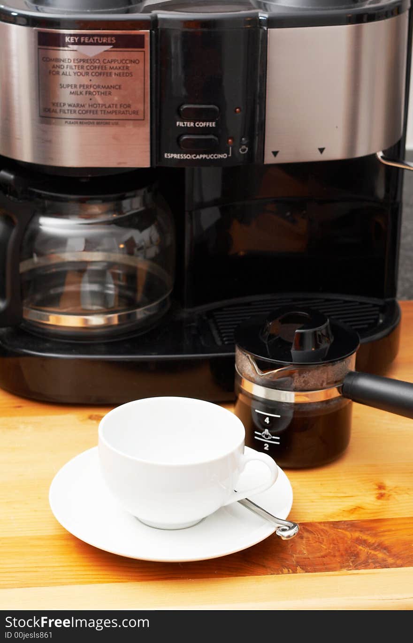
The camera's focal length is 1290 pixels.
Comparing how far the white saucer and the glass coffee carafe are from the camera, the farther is the glass coffee carafe.
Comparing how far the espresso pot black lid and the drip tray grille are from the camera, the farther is the drip tray grille.
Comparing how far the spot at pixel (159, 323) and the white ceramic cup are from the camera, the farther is the spot at pixel (159, 323).
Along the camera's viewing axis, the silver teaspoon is 0.781m out.
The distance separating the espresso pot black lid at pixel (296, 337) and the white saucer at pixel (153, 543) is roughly 0.167m.
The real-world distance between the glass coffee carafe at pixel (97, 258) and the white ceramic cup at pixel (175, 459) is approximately 0.205m.
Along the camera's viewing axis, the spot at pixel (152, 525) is 0.787m out.
